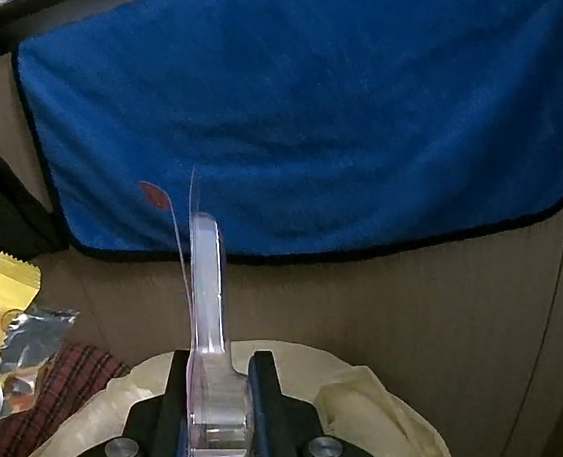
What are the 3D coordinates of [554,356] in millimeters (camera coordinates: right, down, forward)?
(225, 98, 294)

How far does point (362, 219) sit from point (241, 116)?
3.60 inches

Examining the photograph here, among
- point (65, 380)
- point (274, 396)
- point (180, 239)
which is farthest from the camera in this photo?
point (65, 380)

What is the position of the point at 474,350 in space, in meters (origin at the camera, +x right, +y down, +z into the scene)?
(0.148, 0.088, 0.300)

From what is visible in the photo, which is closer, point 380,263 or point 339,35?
point 339,35

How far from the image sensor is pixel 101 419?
0.843 ft

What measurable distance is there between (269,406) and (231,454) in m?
0.017

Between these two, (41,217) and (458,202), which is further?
(41,217)

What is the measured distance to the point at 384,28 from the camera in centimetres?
21.2

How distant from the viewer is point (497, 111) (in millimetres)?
219

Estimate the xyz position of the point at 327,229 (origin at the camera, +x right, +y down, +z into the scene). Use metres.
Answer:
(0.027, 0.001, 0.261)

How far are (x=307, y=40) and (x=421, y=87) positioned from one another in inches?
2.60

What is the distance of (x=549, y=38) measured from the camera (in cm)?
19.8

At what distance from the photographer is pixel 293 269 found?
0.290 m

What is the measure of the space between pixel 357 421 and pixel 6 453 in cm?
24.1

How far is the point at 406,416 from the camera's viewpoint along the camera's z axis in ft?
0.768

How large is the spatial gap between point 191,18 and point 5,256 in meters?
0.160

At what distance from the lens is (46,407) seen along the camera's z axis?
28.1 centimetres

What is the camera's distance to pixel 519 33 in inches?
7.89

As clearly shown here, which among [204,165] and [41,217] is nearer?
[204,165]

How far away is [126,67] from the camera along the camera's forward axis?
9.30 inches

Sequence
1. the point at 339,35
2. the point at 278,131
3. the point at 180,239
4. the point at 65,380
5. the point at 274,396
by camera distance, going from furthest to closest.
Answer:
the point at 65,380 → the point at 180,239 → the point at 278,131 → the point at 339,35 → the point at 274,396
